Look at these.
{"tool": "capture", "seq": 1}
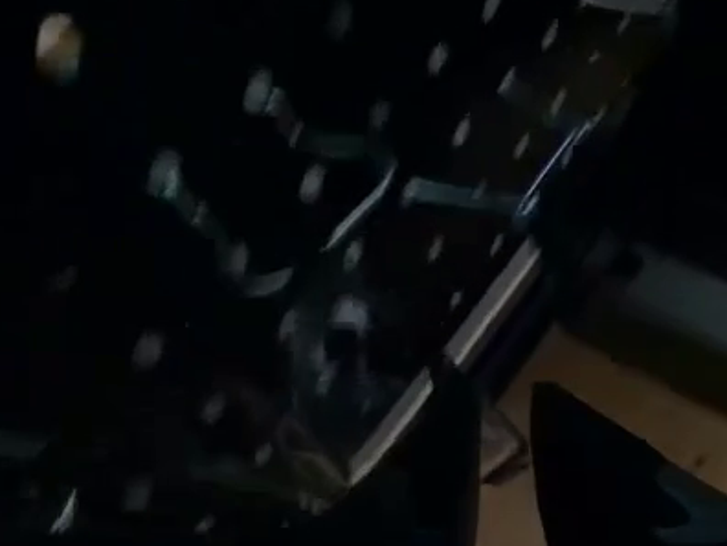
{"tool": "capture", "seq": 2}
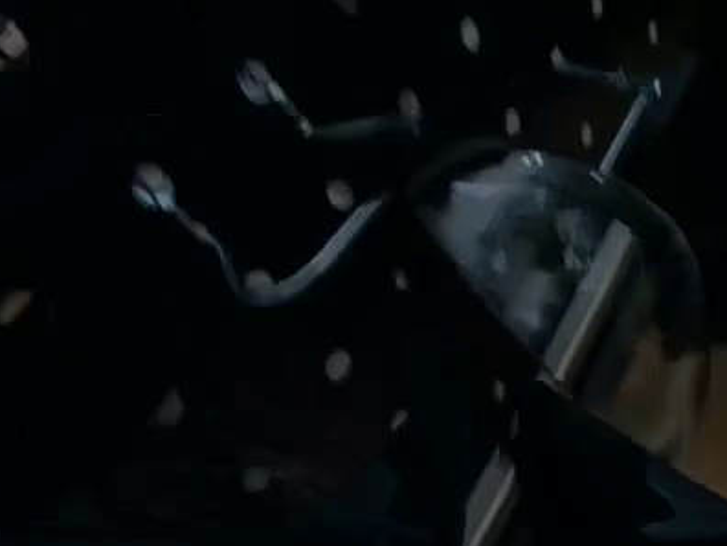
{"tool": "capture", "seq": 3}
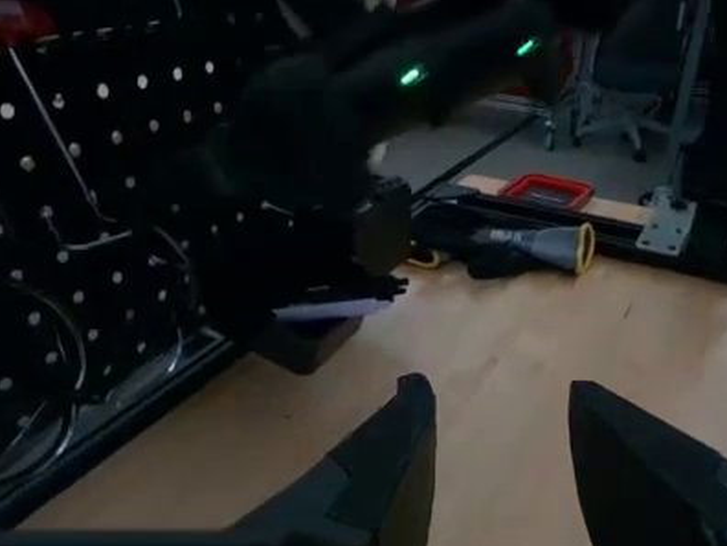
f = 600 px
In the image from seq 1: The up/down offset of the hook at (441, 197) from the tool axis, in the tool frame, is 1.7 cm up.
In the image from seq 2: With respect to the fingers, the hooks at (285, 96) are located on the left.
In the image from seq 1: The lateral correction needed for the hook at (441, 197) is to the left.
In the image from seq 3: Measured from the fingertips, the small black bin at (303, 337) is 33.3 cm away.
